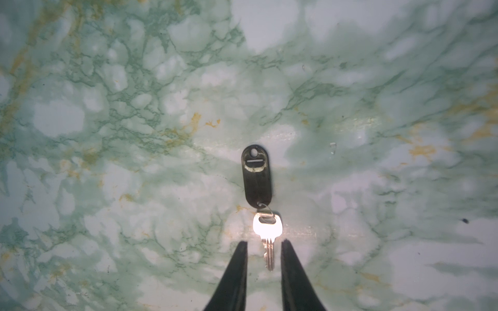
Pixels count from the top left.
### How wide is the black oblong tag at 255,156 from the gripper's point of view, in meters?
Looks like 0.022 meters.

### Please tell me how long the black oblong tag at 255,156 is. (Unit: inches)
close to 1.9 inches

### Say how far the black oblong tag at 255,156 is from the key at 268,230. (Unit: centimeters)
My estimate is 6.0 centimeters.

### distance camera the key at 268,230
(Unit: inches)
The camera is 5.7 inches from the key at 268,230.

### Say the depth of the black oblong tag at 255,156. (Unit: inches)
Estimated at 5.3 inches.

